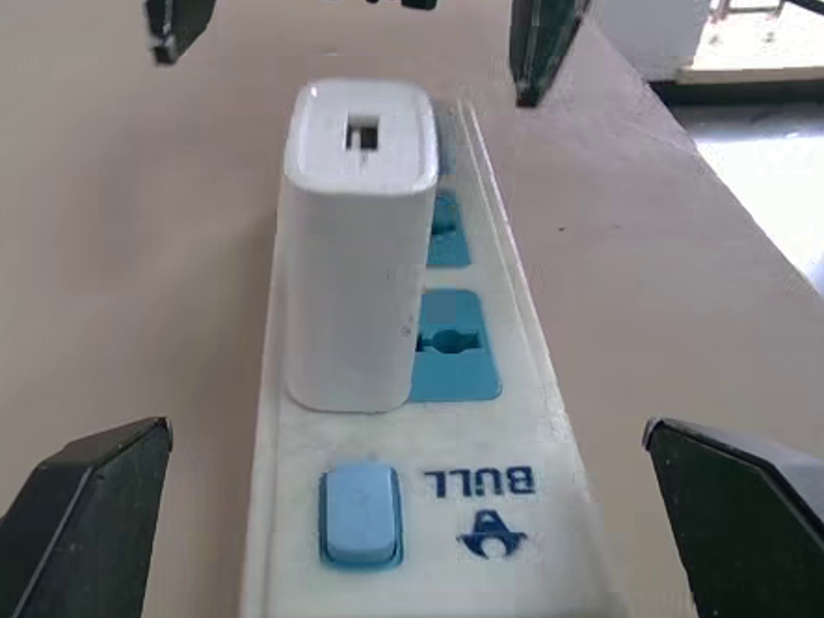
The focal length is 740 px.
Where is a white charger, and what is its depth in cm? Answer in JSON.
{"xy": [359, 254], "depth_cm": 10.4}
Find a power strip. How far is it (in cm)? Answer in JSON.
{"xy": [521, 516], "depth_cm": 11.3}
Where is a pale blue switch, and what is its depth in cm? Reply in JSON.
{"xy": [359, 512], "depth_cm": 11.0}
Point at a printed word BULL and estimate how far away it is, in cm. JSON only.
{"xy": [482, 484], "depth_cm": 11.7}
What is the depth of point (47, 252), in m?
0.22
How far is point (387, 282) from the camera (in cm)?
10.8
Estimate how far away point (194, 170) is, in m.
0.25
